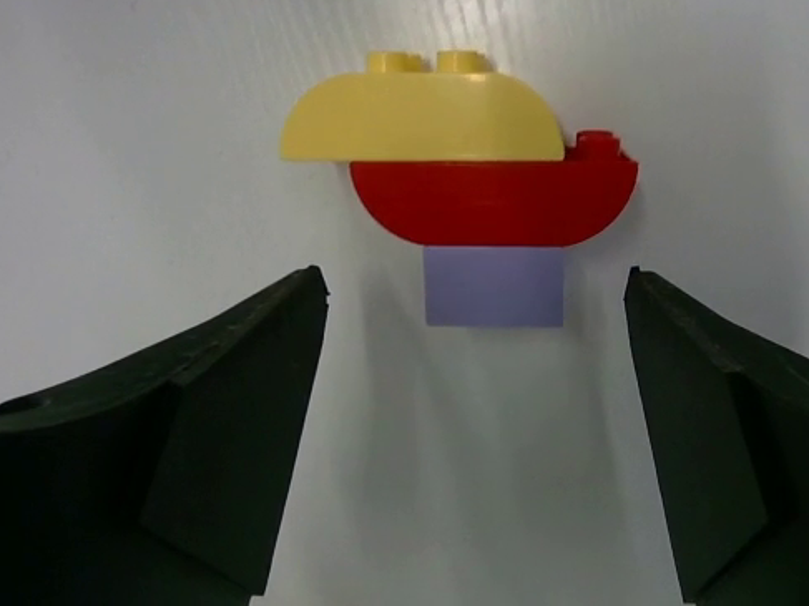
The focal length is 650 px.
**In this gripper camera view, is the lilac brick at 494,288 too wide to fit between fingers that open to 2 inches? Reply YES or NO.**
NO

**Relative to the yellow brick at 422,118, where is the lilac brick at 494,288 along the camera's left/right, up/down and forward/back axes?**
right 0.6 inches, down 1.5 inches, forward 0.3 inches

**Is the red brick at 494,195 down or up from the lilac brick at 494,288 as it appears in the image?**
up

